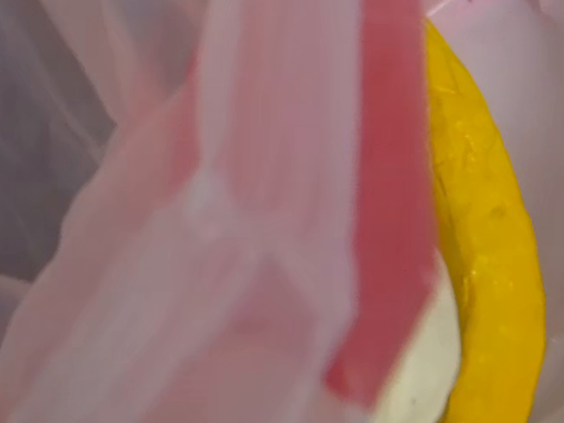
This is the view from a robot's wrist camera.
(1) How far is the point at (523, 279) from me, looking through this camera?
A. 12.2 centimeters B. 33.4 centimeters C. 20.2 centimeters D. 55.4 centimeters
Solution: C. 20.2 centimeters
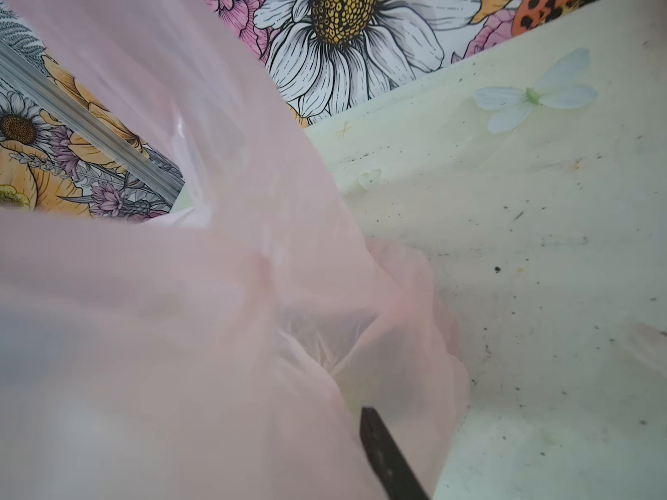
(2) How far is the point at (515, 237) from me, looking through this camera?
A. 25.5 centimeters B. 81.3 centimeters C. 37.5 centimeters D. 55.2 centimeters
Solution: A. 25.5 centimeters
